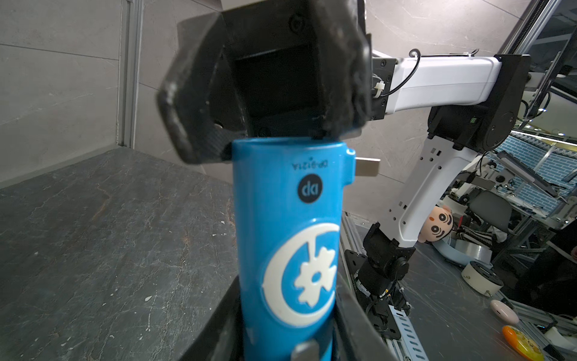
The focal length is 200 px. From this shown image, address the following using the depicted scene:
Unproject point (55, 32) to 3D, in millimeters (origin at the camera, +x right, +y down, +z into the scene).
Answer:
(-476, -267, 411)

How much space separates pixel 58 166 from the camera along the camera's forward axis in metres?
0.465

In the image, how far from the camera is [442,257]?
0.718 meters

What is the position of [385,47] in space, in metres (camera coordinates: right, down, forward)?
(0.286, -0.342, 0.593)

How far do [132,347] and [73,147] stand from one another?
0.519 m

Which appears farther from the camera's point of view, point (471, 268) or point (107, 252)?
point (471, 268)

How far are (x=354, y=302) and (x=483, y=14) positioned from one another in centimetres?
84.9

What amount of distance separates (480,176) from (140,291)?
0.995 metres

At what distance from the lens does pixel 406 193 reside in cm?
38.0

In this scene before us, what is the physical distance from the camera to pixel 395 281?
0.401 metres

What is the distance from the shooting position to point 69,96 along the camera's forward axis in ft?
1.550

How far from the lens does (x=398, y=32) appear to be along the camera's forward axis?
1.907ft

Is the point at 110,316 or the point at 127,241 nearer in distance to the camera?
the point at 110,316

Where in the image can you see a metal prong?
(367, 167)

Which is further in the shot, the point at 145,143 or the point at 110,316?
the point at 145,143

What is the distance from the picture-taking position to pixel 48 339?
9.06 inches

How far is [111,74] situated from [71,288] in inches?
20.83

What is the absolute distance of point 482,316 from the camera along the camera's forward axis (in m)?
0.522
